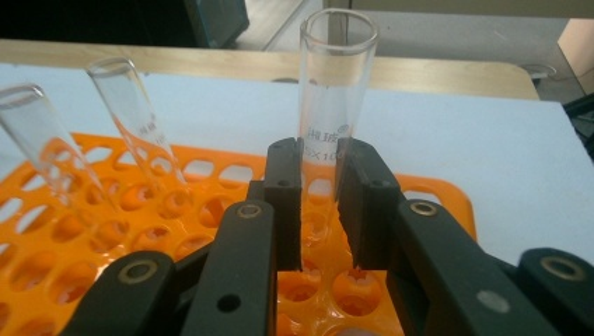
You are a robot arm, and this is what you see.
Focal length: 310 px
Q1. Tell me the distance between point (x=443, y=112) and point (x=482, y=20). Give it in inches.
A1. 83.7 in

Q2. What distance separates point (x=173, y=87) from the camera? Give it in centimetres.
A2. 31.8 cm

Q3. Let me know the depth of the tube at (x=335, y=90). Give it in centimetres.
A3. 5.9 cm

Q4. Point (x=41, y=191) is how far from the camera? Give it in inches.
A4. 6.3 in

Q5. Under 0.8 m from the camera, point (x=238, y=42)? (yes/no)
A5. No

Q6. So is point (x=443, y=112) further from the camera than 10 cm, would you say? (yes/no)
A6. Yes

